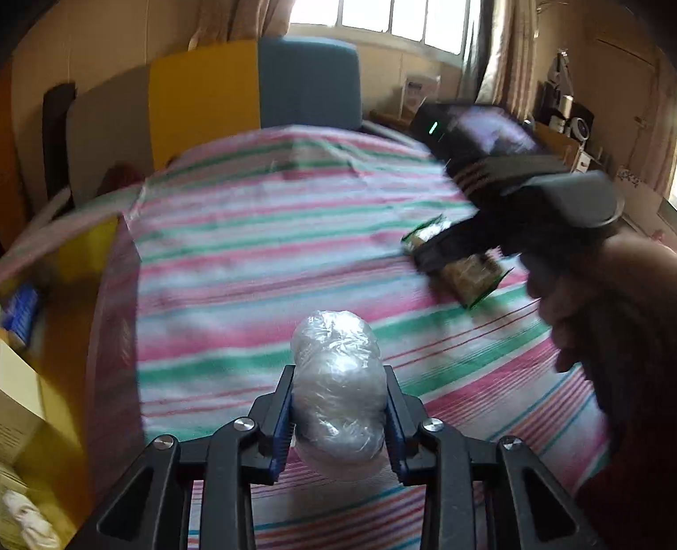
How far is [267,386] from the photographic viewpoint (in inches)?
5.55

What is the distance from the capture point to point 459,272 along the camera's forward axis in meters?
0.208

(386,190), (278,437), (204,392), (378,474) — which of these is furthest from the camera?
(386,190)

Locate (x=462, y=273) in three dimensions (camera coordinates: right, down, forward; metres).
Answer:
(0.101, -0.003, 0.206)

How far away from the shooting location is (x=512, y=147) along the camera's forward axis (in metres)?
0.108

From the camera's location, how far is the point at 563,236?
7.3 centimetres

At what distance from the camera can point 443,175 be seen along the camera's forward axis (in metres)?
0.465

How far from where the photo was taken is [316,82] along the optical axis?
0.764 metres

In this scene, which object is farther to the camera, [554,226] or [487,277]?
[487,277]

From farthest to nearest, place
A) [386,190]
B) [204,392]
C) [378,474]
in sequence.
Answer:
[386,190] → [204,392] → [378,474]

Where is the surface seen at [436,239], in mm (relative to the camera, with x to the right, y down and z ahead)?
(54, -20, 141)

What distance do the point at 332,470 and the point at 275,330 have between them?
0.107m

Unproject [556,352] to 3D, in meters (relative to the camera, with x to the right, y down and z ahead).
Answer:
(0.185, 0.060, 0.168)

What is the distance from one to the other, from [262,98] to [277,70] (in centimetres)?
11.7

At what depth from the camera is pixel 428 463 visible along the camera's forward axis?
59 mm

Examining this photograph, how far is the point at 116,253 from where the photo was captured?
0.492ft

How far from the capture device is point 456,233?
0.403 ft

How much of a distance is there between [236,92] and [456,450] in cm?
96.9

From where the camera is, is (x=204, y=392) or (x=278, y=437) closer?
(x=278, y=437)

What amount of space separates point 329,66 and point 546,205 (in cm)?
99.1

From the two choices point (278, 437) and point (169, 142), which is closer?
point (278, 437)

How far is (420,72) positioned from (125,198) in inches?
56.48

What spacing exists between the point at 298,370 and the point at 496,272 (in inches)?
7.03
